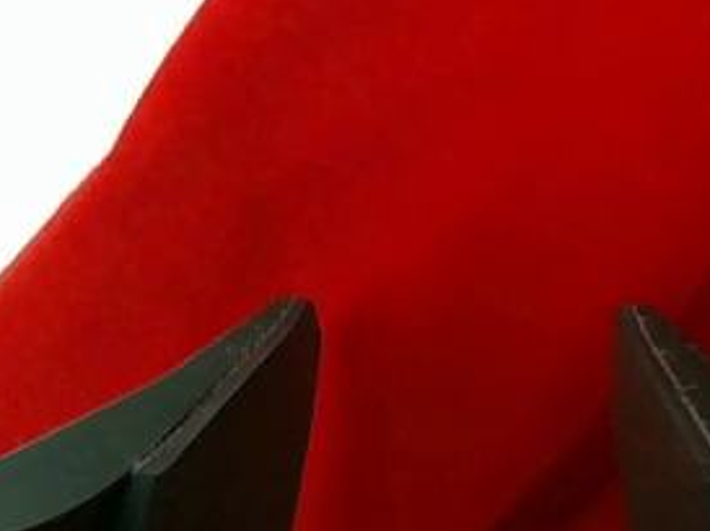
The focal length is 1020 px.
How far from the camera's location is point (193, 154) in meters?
0.165

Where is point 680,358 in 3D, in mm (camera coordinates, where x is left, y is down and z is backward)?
(-37, 11, -113)

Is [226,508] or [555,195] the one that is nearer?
[226,508]

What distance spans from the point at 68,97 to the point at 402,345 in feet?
0.230

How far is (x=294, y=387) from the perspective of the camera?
0.459 feet

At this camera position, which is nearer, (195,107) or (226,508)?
(226,508)

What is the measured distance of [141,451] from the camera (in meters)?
0.093

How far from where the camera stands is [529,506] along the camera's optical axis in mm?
173

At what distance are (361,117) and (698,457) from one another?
3.65 inches

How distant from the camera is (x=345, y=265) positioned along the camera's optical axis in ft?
0.554

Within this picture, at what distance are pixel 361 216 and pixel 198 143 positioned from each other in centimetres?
2.8

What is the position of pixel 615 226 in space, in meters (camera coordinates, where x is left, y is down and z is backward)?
(-0.042, -0.006, -0.162)

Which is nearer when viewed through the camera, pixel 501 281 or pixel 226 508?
pixel 226 508

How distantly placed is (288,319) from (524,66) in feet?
0.190

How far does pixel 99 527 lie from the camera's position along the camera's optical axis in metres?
0.078

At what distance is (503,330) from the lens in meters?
0.165

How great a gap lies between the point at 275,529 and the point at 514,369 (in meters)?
0.054

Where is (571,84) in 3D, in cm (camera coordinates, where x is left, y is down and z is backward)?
(-3.5, -2.9, -16.0)

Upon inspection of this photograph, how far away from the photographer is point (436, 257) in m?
0.166

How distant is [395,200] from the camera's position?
0.166 meters

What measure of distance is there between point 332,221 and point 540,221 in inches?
1.33
